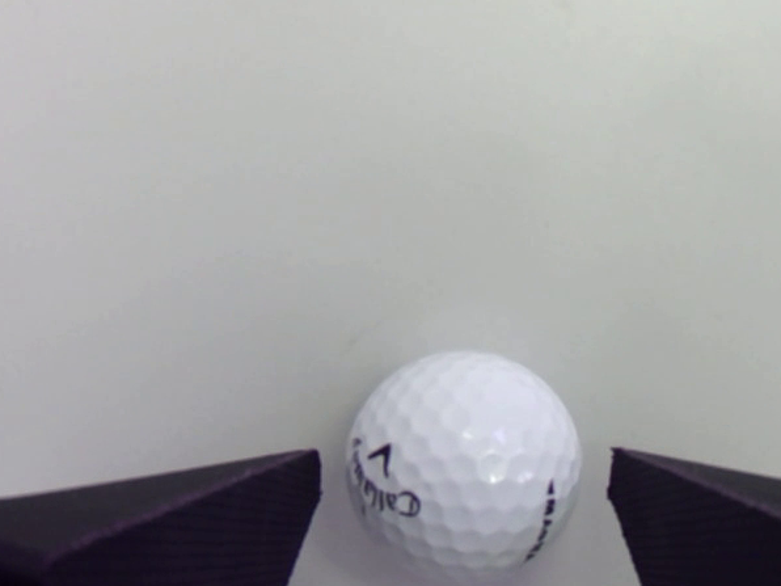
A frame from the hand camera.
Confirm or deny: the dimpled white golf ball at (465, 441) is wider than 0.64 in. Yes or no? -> yes
